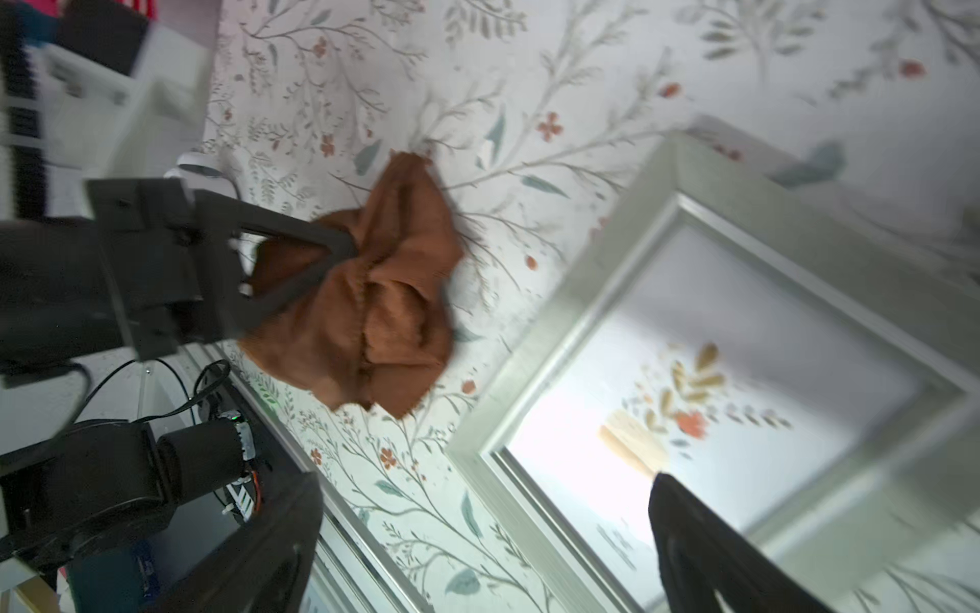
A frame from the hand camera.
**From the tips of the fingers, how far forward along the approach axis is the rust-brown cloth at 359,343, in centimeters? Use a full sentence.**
The approach-axis offset between the TCP and the rust-brown cloth at 359,343 is 11.1 cm.

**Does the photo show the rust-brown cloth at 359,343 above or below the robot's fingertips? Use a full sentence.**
In the photo, the rust-brown cloth at 359,343 is above the robot's fingertips.

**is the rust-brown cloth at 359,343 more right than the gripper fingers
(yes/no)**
No.

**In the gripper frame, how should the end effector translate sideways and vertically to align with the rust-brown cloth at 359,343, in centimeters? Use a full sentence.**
It's 7.7 cm left and 2.6 cm down in the gripper's frame.

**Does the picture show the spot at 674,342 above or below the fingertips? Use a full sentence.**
In the picture, the spot at 674,342 is above the fingertips.

